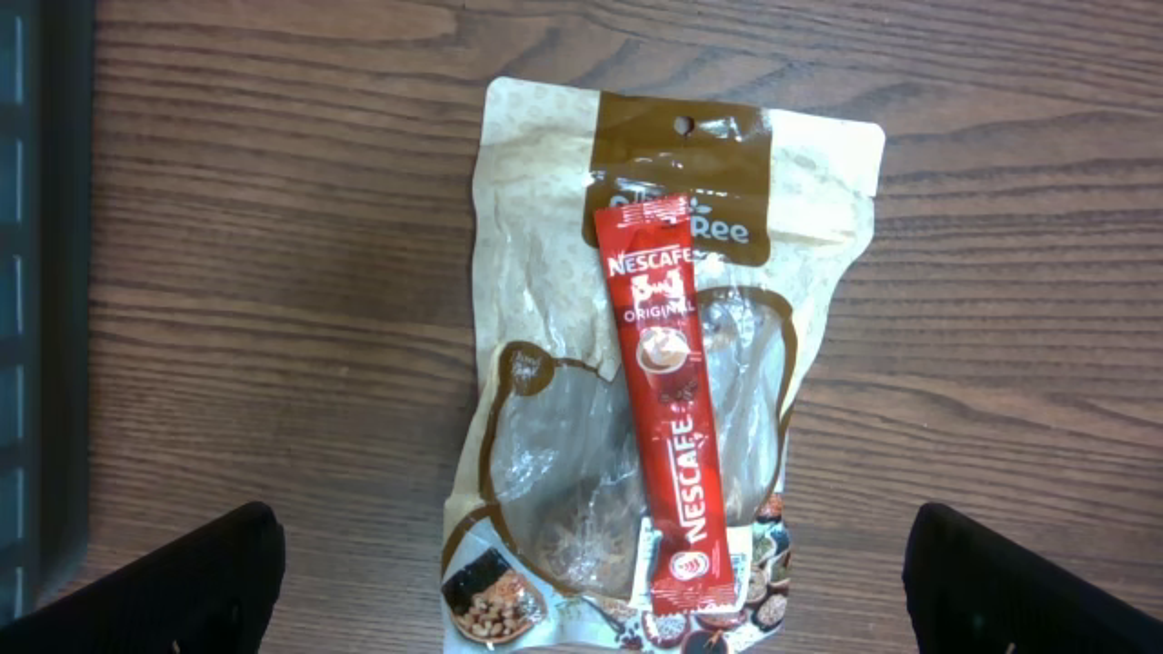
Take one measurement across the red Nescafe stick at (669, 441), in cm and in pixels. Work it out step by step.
Real size ≈ 15.7 cm
Edges: (640, 204), (691, 611)
Size in the image = √((691 − 640)² + (611 − 204)²) = 410 px
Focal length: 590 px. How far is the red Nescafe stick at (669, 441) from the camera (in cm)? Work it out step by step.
Depth = focal length × real size ÷ size in the image = 590 × 15.7 ÷ 410 = 22.6 cm
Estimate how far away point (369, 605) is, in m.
0.261
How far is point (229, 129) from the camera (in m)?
0.227
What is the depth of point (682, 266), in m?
0.207
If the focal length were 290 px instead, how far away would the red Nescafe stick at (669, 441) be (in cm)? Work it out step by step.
Depth = focal length × real size ÷ size in the image = 290 × 15.7 ÷ 410 = 11.1 cm
